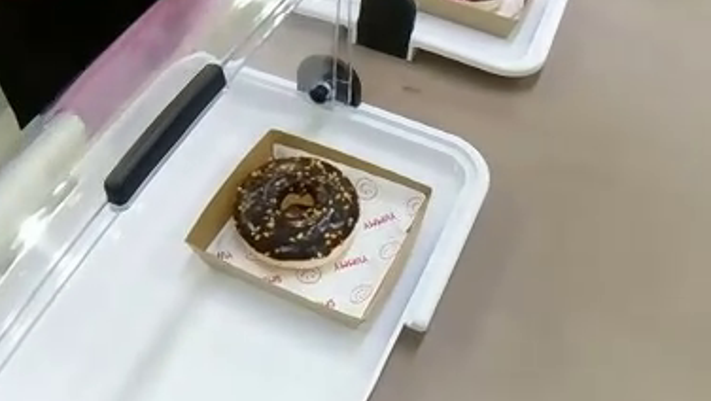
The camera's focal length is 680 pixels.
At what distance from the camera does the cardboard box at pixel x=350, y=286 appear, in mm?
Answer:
495 millimeters.
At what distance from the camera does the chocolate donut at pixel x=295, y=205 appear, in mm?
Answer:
504 millimeters.
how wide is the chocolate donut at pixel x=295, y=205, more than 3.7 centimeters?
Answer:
Yes.
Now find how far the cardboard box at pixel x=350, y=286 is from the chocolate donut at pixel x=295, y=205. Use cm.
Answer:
7.3 centimeters.
